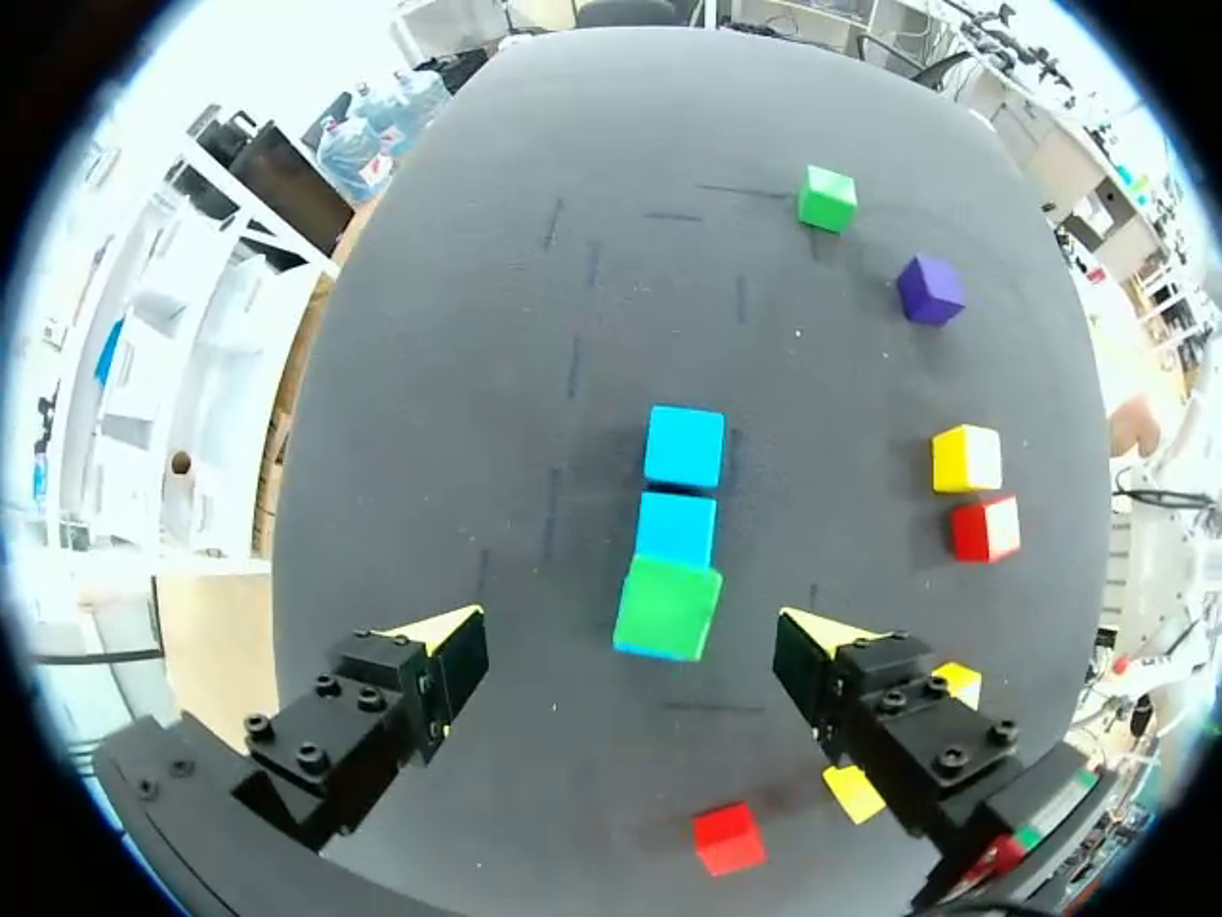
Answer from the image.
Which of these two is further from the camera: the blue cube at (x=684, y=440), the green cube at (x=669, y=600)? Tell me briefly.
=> The blue cube, it's more distant.
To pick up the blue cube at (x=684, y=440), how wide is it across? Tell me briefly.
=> 29 millimetres, roughly.
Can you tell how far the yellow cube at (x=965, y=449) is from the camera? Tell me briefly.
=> The depth is 147 millimetres.
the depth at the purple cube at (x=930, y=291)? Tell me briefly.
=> It's about 160 millimetres away.
